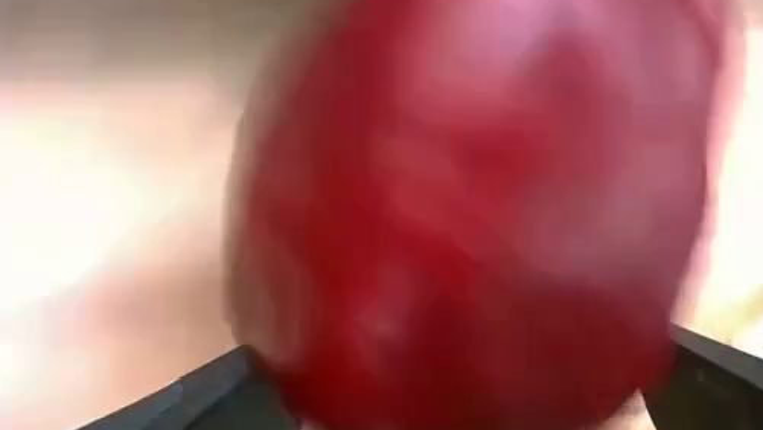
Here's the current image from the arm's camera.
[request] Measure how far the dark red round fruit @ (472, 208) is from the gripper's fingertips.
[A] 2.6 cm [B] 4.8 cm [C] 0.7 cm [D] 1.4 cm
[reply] B
